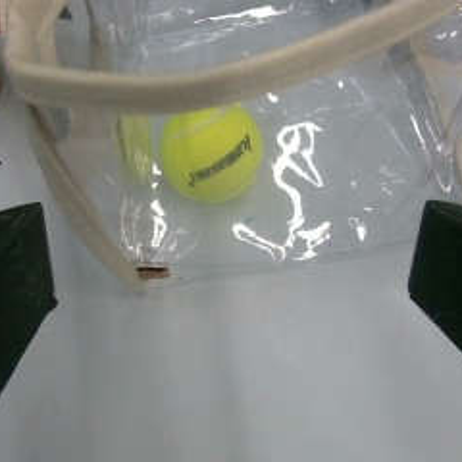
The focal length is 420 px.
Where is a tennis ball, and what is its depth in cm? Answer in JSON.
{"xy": [212, 137], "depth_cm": 24.6}
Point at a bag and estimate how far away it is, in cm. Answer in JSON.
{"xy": [405, 101], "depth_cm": 31.1}
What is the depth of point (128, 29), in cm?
33.8
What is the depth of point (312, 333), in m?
0.276
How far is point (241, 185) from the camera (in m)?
0.266
